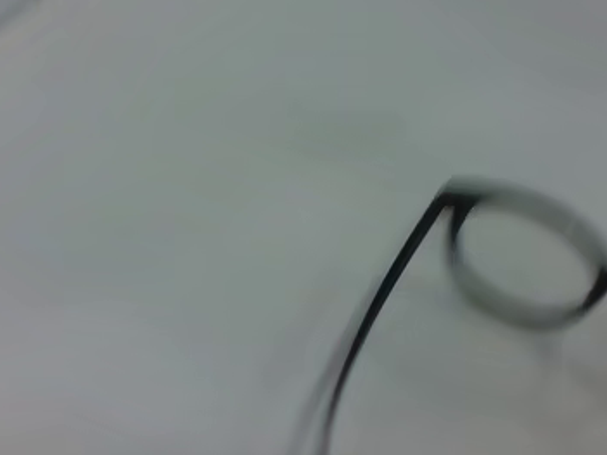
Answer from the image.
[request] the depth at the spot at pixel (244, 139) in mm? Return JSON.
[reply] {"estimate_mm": 474}
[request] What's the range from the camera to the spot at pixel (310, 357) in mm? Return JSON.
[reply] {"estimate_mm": 389}
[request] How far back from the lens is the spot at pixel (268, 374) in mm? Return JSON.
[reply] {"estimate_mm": 382}
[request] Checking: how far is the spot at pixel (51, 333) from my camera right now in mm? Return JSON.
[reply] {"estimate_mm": 391}
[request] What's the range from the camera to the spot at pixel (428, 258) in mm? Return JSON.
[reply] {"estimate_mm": 427}
